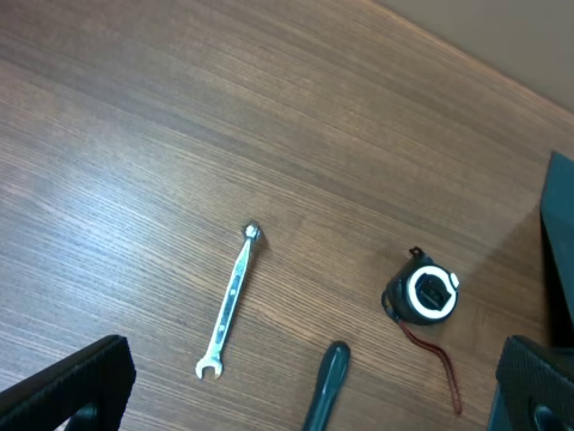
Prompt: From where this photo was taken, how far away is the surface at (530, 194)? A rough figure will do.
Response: 41 centimeters

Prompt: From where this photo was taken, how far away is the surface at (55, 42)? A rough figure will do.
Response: 37 centimeters

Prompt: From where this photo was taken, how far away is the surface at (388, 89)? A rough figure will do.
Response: 42 centimeters

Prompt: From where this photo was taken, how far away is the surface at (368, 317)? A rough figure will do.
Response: 34 centimeters

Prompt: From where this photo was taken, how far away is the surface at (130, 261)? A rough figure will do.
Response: 33 centimeters

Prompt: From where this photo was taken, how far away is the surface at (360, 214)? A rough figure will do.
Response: 37 centimeters

